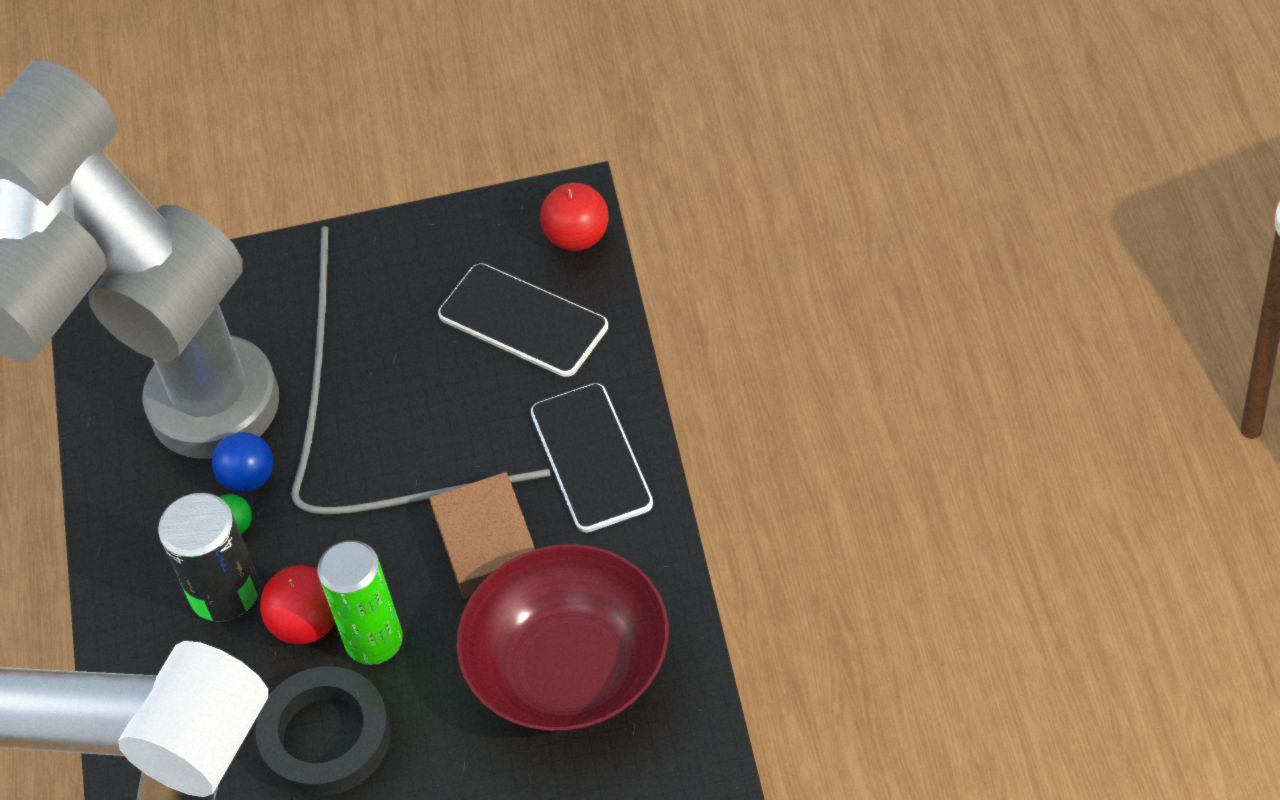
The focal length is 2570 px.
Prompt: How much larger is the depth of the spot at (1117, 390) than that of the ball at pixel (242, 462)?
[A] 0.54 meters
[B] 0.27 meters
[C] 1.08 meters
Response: C

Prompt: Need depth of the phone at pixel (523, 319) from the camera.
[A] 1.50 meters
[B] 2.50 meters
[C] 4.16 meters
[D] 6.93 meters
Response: B

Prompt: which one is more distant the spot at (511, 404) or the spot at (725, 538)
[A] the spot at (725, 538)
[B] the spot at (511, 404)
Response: A

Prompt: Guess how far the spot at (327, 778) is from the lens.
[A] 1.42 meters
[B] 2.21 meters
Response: B

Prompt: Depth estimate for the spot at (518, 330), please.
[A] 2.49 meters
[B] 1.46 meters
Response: A

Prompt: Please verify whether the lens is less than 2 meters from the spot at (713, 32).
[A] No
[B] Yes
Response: A

